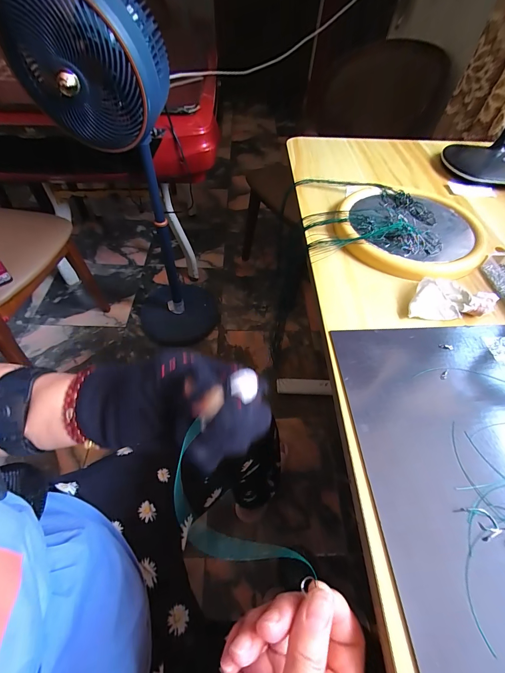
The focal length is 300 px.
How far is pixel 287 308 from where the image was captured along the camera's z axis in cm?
137.8

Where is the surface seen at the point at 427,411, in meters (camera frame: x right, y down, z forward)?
(0.143, 0.062, 0.249)

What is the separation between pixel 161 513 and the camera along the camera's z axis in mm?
455

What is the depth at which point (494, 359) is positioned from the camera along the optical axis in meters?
0.28

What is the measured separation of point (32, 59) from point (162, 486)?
0.75 m

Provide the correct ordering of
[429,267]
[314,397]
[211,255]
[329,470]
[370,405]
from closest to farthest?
[370,405]
[429,267]
[329,470]
[314,397]
[211,255]

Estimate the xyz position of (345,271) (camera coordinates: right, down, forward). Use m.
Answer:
(0.108, -0.075, 0.353)

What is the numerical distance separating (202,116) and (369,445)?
938 mm

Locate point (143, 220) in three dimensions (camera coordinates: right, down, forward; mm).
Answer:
(-622, -661, 1737)

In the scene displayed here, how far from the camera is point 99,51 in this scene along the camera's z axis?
54.4cm

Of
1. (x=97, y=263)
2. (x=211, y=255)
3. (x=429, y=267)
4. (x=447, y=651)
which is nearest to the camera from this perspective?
(x=447, y=651)

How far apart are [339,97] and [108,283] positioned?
4.157 ft

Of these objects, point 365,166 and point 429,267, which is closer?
point 429,267

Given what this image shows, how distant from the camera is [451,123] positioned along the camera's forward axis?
0.73 metres

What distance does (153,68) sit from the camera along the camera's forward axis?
0.56m

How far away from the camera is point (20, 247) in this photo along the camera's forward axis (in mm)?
1021

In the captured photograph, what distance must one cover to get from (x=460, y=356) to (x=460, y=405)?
0.177ft

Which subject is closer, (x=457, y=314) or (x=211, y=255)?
(x=457, y=314)

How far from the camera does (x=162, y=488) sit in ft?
1.52

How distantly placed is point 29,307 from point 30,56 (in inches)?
43.26

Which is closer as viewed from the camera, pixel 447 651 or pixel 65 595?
pixel 447 651

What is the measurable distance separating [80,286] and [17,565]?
4.730 ft

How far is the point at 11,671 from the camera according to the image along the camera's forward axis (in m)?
0.20
